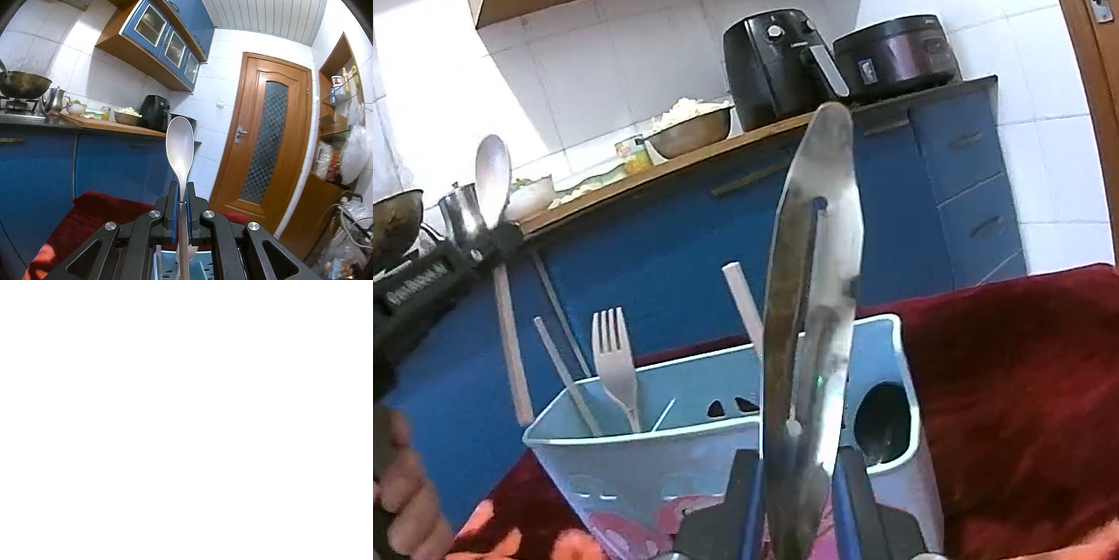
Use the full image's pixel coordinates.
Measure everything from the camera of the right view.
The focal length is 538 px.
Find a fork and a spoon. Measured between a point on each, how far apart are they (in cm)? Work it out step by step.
Fork: at (616, 354), depth ≈ 27.9 cm
Spoon: at (494, 178), depth ≈ 25.5 cm
Offset in the image plane ≈ 11.9 cm
Depth offset = 27.9 − 25.5 = 2.4 cm
Straight-line distance = √(offset in the image plane² + depth offset²) = √(11.9² + 2.4²) = 12.1 cm
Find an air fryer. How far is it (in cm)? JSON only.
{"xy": [776, 65], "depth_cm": 111.4}
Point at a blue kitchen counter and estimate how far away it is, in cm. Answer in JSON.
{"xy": [881, 178], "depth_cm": 108.3}
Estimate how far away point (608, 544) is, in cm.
26.2
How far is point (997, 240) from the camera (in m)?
1.395
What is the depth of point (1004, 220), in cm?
141.2
